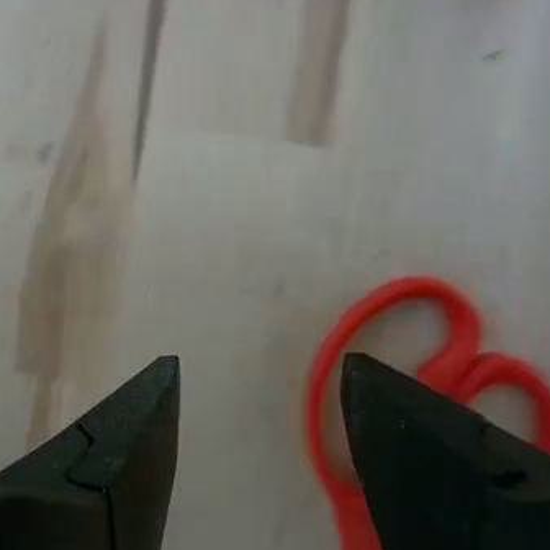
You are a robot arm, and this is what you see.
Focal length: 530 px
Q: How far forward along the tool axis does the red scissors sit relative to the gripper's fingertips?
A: 6 millimeters
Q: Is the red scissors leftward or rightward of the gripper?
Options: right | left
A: right
